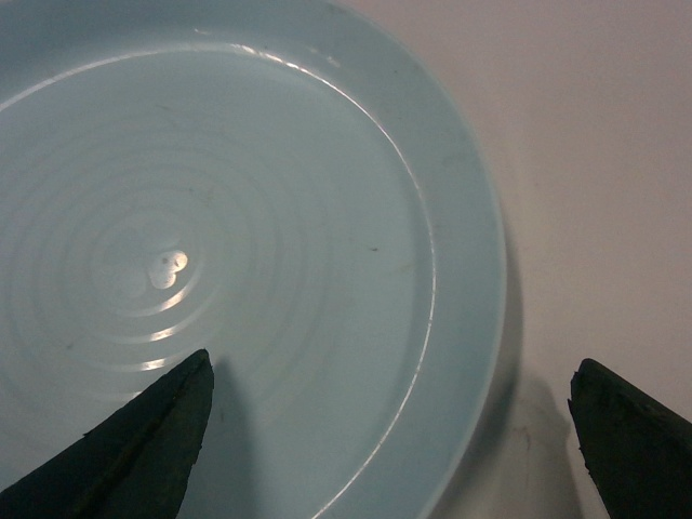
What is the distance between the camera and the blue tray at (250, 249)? Depth: 4.7 inches.
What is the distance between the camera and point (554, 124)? Depth: 5.5 inches.
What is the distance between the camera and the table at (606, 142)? Depth: 5.4 inches.
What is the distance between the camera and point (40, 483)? Depth: 2.5 inches.
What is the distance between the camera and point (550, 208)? Depth: 5.0 inches.
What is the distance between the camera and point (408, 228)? Depth: 4.7 inches.
